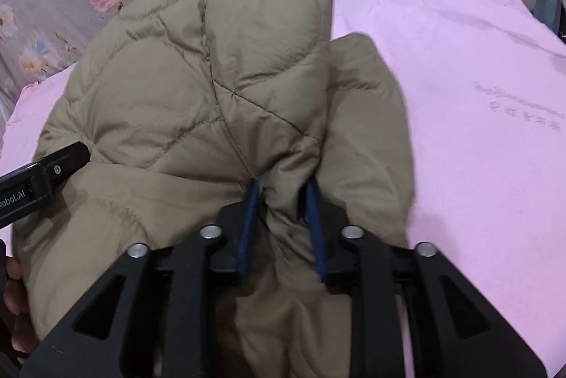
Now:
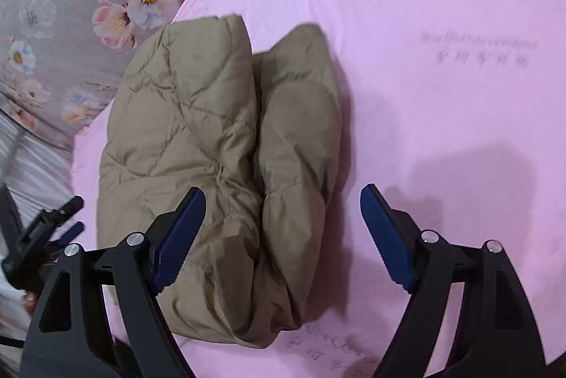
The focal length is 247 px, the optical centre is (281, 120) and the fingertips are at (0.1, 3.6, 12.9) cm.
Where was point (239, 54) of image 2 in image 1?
[325, 46]
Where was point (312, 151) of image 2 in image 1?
[401, 180]
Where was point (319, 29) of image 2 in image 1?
[375, 47]
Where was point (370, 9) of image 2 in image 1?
[419, 47]
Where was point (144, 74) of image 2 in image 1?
[156, 18]
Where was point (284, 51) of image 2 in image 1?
[341, 55]
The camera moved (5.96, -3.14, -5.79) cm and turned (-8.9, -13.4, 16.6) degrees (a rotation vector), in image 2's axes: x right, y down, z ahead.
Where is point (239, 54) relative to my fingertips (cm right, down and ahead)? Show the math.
Match in image 1: (325, 46)
Lens distortion: small
Corrected for the turn = (325, 46) rotated by (8.9, 13.4, -16.6) degrees = (360, -24)
Parallax in x = 360 - 239 = 121 px
Pixels from centre = 360 - 281 = 79 px
Depth = (focal length × move right - pixels from centre × move ahead) / parallax = (247 × 5.96 - 79 × (-5.79)) / 121 = (1472.12 - (-457.41)) / 121 = 1929.53 / 121 = 15.9 cm
Right of the camera = (x - centre x) × depth / focal length = (239 - 281) × 15.9 / 247 = -2.7 cm
Down from the camera = (y - centre y) × depth / focal length = (54 - 120) × 15.9 / 247 = -4.2 cm
From the fingertips = (right, down, depth) - fingertips = (-2.7, -4.2, 15.9) - (0.1, 3.6, 12.9) = (-2.8, -7.8, 3.0) cm
Is that point where the fingertips would close? no
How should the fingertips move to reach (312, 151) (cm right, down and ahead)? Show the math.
Match in image 1: (401, 180)
Lens distortion: significant, but it mostly cancels in the depth
Corrected for the turn = (401, 180) rotated by (8.9, 13.4, -16.6) degrees = (489, 96)
Parallax in x = 489 - 312 = 177 px
Pixels from centre = 489 - 281 = 208 px
Depth = (focal length × move right - pixels from centre × move ahead) / parallax = (247 × 5.96 - 208 × (-5.79)) / 177 = (1472.12 - (-1204.32)) / 177 = 2676.44 / 177 = 15.1 cm
Right of the camera = (x - centre x) × depth / focal length = (312 - 281) × 15.1 / 247 = 1.9 cm
Down from the camera = (y - centre y) × depth / focal length = (151 - 120) × 15.1 / 247 = 1.9 cm
From the fingertips = (right, down, depth) - fingertips = (1.9, 1.9, 15.1) - (0.1, 3.6, 12.9) = (1.8, -1.7, 2.2) cm
Is that point where the fingertips would close? no
